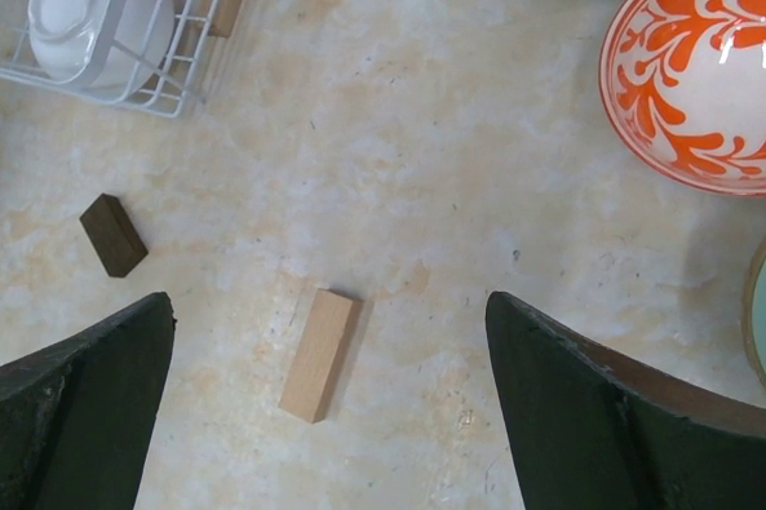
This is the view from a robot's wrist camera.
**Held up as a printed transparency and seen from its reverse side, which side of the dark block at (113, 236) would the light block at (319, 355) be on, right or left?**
left

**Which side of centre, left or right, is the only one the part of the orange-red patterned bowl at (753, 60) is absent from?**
left

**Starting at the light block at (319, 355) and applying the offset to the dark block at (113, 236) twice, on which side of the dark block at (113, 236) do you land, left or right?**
left

